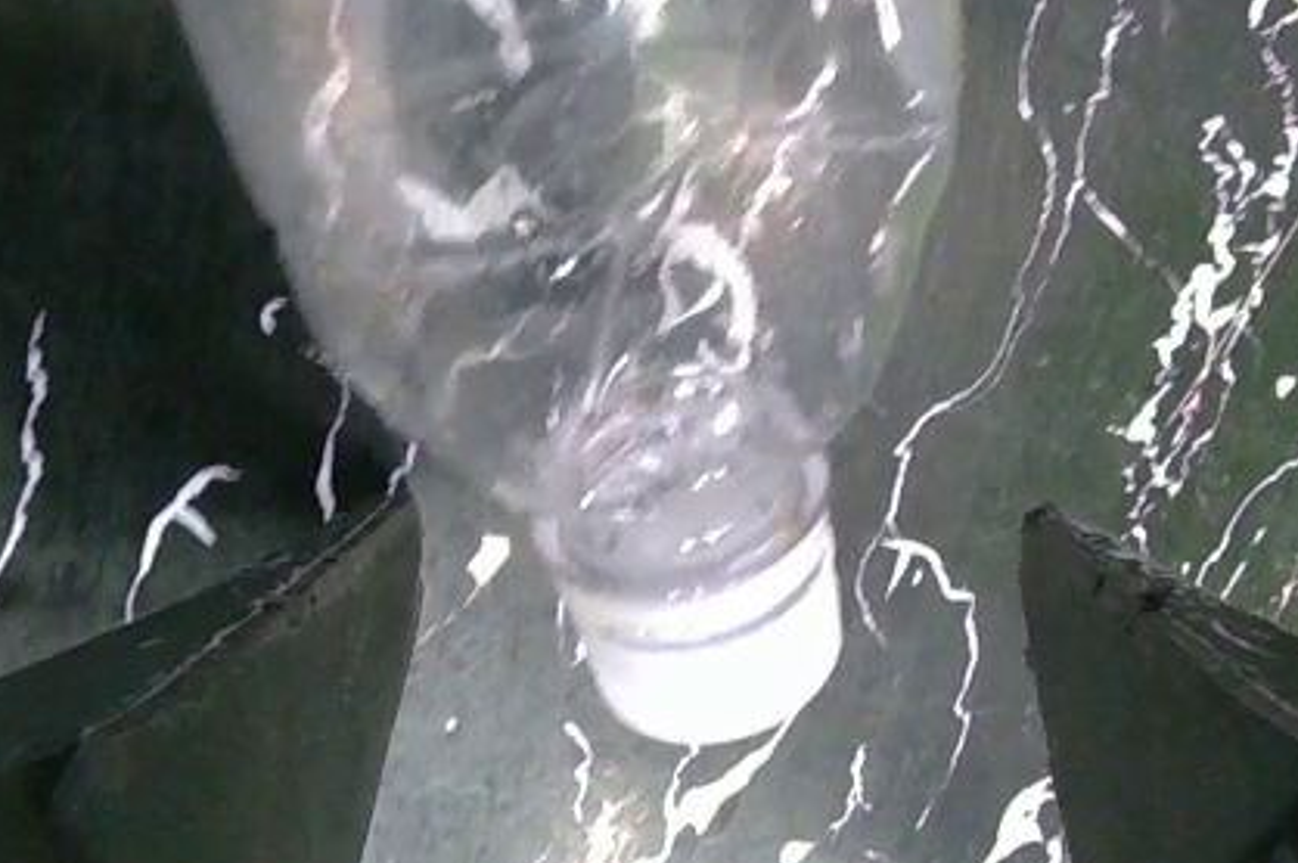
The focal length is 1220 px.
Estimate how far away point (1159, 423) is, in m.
0.216
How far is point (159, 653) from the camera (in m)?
0.095
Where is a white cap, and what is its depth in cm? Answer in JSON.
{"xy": [718, 665], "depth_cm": 12.4}
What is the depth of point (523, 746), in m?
0.175
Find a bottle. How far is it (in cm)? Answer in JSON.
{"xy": [520, 116], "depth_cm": 8.8}
